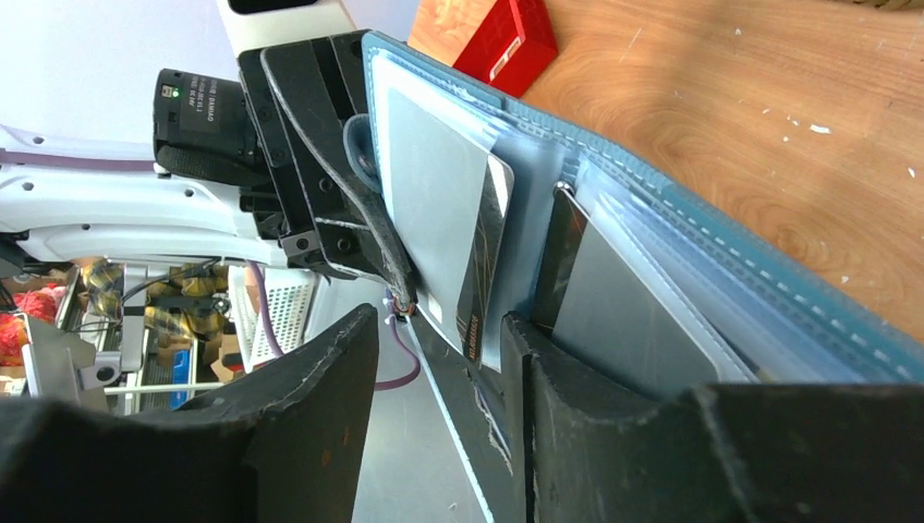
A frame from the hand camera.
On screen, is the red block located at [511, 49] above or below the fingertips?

Above.

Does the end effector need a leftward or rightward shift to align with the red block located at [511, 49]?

Right.

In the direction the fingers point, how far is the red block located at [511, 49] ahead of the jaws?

0.267 metres.

